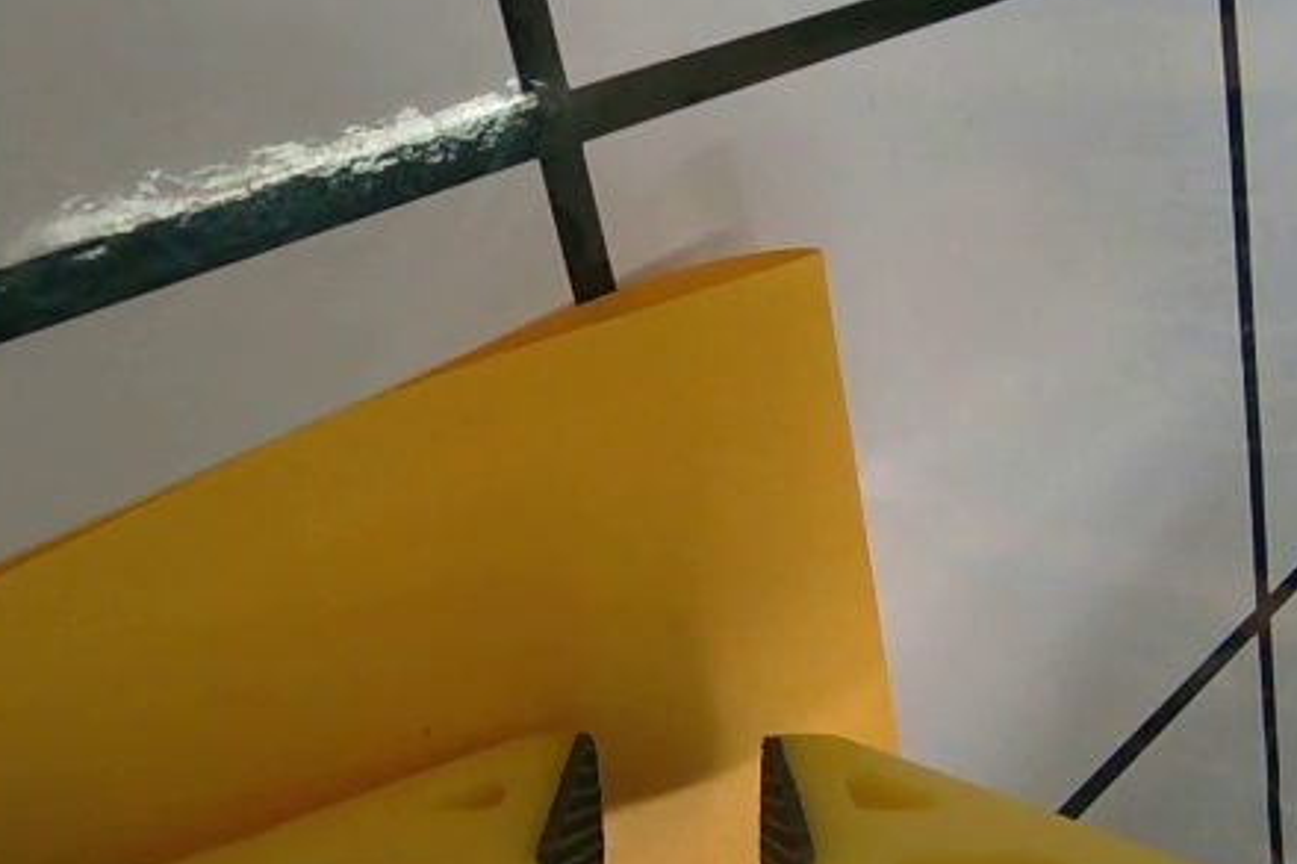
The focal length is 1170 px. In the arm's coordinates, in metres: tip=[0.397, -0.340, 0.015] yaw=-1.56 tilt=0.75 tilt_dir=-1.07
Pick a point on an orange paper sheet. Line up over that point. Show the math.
Orange paper sheet: pixel (591, 529)
Where the gripper would land: (649, 768)
Offset right in the picture ≈ -0.006 m
Offset up in the picture ≈ 0.022 m
Picture right, in the arm's axes = (cos(yaw), sin(yaw)) = (cos(-1.56), sin(-1.56)) = (0.011, -1.000)
Picture up, in the arm's axes = (-sin(yaw), cos(yaw)) = (1.000, 0.011)
Move = offset right * picture right + offset up * picture up = -0.006 * (0.011, -1.000) + 0.022 * (1.000, 0.011) = (0.022, 0.006) m
New position = tip + move = (0.397, -0.340) + (0.022, 0.006) = (0.419, -0.334) m
Distance to move = sqrt(0.022^2 + 0.006^2) = 0.023 m
Lined up already (within 0.02 m)? 0.023 >= 0.02, so no
